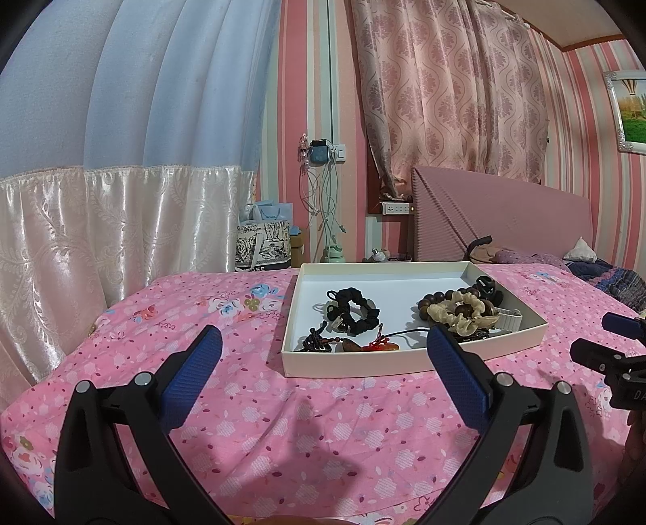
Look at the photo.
Does point (x=261, y=195) appear closer to the camera than point (x=403, y=398) in this picture?
No

For this image, determine the depth of point (x=433, y=233).
115.2cm

Range to point (x=355, y=448)?
14.4cm

How far apart are point (x=355, y=448) and point (x=261, y=195) in real space, point to point?
120.1cm

Let me know the depth of point (x=403, y=230).
127.9cm

Depth estimate for point (x=291, y=67), please.
100.7cm

How far does the camera sit from point (x=330, y=250)?
125.2cm

Compute the norm of the vector from point (x=433, y=233) to point (x=403, y=230).
17.9cm

